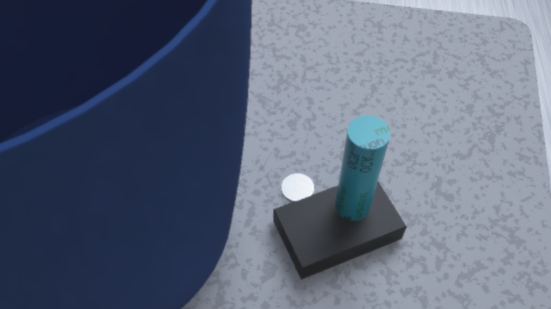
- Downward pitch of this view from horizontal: 54°
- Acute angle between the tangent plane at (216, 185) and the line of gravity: 6°
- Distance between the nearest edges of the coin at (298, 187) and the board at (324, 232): 0.5 centimetres
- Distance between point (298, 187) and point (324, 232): 4.1 centimetres
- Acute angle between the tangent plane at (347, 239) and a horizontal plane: 0°
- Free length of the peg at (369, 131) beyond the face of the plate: 6.6 centimetres
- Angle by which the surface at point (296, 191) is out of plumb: 90°
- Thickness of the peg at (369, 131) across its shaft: 1.9 centimetres
